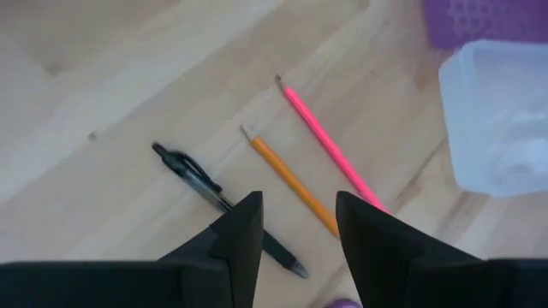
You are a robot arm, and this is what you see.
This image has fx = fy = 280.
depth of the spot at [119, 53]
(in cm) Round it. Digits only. 19
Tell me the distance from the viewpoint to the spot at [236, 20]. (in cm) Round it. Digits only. 22
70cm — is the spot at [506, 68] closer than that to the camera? yes
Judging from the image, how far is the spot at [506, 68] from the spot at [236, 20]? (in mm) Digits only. 279
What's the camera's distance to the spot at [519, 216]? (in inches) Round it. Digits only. 11
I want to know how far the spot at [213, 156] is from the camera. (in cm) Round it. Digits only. 20
